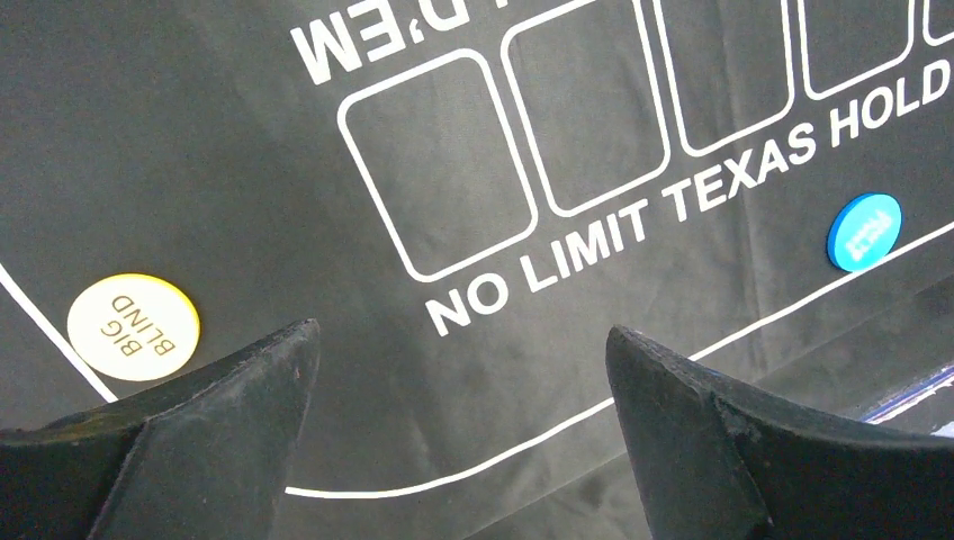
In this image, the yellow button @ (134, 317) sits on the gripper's left.
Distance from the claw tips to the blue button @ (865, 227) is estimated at 297mm.
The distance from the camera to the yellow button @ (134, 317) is 211mm.
